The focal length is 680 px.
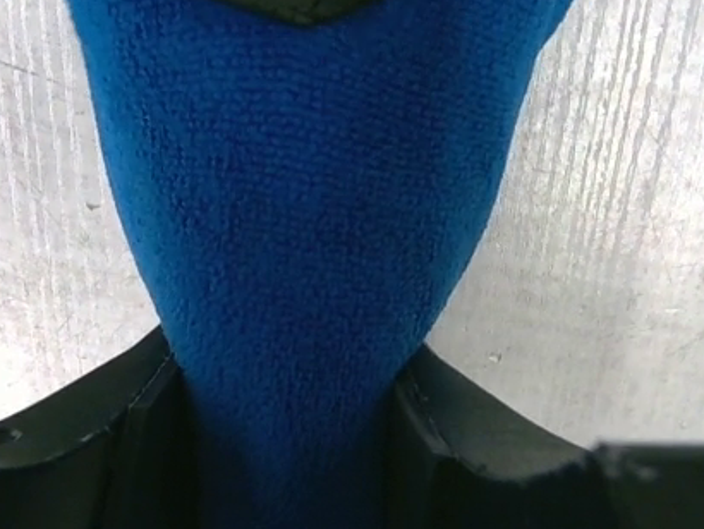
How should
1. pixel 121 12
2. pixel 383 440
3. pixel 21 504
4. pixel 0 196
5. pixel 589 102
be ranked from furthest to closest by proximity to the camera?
pixel 0 196 > pixel 589 102 > pixel 383 440 > pixel 121 12 > pixel 21 504

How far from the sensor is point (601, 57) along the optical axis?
0.13 metres

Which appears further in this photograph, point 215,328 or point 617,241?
point 617,241

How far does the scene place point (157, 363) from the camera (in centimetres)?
10.2

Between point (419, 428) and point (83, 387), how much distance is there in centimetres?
4.7

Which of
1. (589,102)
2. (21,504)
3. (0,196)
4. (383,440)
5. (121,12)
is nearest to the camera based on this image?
(21,504)

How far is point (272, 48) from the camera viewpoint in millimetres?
82

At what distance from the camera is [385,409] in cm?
10.2

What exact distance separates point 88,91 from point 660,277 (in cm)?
12.8

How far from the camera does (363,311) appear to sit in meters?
0.10

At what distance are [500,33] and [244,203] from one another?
40 millimetres

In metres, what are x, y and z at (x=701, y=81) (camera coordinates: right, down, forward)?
(0.066, -0.035, 0.129)

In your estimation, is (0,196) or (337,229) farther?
(0,196)

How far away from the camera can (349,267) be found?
0.307 feet

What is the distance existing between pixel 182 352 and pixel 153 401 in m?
0.01

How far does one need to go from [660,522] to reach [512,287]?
0.390 ft

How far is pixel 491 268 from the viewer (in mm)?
148

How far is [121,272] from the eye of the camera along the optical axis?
0.518 feet

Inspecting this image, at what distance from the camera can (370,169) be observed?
89 mm

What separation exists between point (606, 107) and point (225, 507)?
3.99 inches

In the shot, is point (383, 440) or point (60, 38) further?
point (60, 38)

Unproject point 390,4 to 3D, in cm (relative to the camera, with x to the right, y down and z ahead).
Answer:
(0.5, -3.2, 8.2)

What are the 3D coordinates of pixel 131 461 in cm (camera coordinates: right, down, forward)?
(-2.5, 2.2, 7.7)
